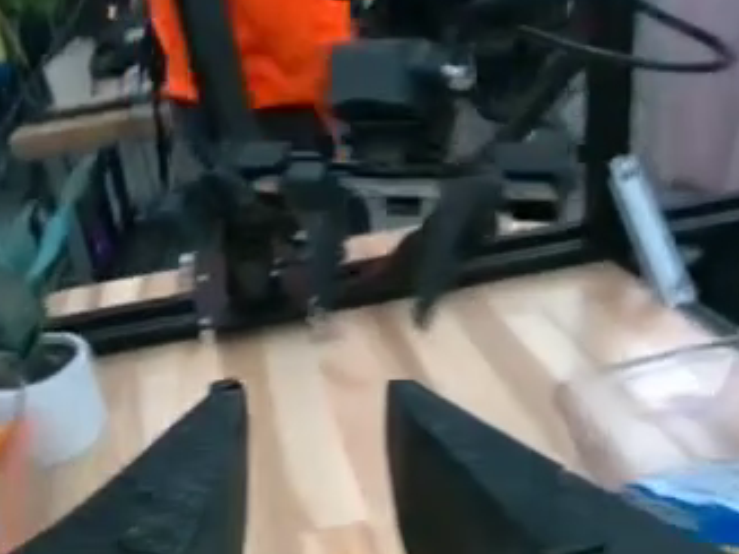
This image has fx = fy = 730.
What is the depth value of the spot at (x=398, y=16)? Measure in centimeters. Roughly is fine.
44
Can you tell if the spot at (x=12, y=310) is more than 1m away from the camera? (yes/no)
No.
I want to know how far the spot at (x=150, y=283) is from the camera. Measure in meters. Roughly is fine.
0.86
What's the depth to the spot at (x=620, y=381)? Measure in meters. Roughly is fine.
0.61
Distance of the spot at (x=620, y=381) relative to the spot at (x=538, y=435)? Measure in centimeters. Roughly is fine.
10
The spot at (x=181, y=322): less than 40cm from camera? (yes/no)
No.
